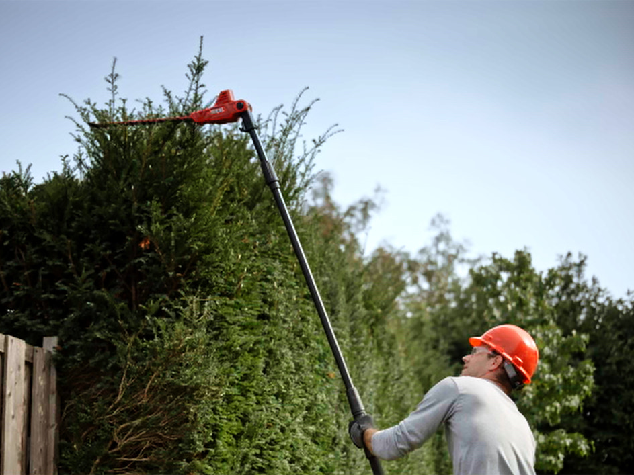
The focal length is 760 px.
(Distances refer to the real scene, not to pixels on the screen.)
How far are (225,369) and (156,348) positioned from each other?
659 mm

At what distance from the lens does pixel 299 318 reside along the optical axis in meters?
7.66

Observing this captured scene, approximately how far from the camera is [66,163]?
589 cm

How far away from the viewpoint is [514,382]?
439 cm

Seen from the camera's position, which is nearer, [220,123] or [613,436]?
[220,123]

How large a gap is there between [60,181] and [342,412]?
436 centimetres

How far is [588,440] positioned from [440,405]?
15.4 meters

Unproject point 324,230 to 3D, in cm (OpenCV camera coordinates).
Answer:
(12, -11, 1224)

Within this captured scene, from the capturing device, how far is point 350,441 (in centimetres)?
874

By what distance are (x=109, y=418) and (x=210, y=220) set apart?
1.58m

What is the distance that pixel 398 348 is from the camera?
13.6 metres

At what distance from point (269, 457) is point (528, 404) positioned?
1072 cm

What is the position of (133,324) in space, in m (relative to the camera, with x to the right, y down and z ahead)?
(-1.29, 0.62, 5.38)

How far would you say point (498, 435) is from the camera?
13.0 ft

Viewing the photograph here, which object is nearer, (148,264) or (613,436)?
(148,264)

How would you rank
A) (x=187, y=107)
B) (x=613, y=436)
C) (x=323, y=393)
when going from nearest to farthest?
(x=187, y=107)
(x=323, y=393)
(x=613, y=436)

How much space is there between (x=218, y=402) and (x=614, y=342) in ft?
49.0

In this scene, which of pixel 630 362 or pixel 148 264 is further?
pixel 630 362

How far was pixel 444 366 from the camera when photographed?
18.0m

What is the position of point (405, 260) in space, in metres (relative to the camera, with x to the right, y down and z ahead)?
(3.80, 0.98, 32.61)

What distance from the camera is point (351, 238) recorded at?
13842mm

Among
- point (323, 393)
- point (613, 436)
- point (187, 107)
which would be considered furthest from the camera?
point (613, 436)

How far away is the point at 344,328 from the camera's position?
9655 millimetres
